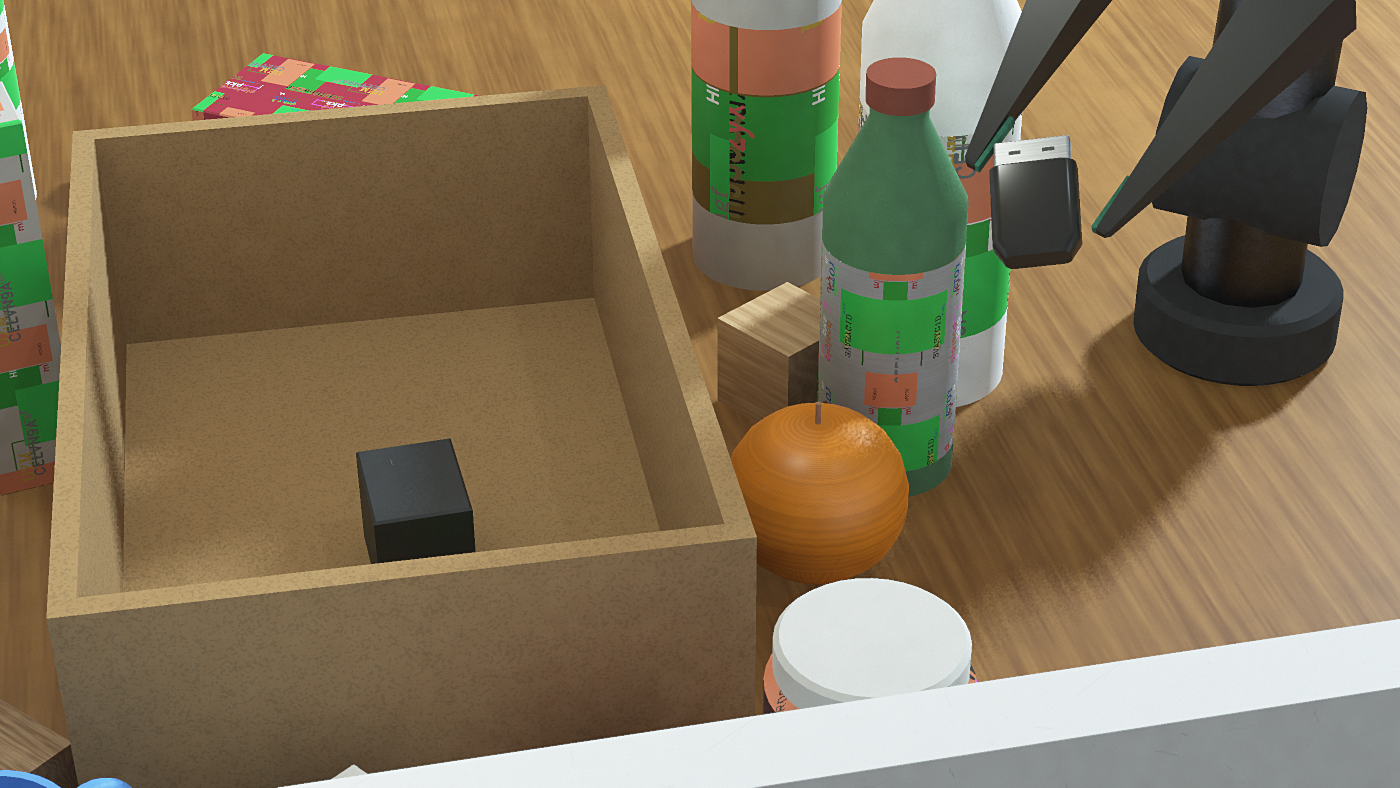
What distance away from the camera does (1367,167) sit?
1418mm

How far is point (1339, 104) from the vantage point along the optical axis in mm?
1171

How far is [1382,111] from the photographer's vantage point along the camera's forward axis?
1476 millimetres

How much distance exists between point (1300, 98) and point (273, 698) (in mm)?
562

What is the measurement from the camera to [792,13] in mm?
1223

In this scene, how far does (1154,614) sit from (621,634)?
0.266 metres

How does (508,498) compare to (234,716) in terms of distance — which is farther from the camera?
(508,498)

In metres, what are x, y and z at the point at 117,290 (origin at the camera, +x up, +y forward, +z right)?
(0.052, 1.242, -0.290)

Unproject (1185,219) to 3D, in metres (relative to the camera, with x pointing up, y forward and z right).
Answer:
(0.096, 1.370, 0.267)

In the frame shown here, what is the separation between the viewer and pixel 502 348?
4.129ft

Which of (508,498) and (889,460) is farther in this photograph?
(508,498)

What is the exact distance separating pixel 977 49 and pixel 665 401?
21.5 cm

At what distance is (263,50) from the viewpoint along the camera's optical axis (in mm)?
1550

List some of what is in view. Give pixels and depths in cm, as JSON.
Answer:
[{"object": "block", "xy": [769, 352], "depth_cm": 117.8}]

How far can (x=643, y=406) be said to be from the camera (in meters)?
1.143

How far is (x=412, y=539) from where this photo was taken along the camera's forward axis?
1066 mm

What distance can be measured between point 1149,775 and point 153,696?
1.693 ft

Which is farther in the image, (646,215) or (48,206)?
(48,206)
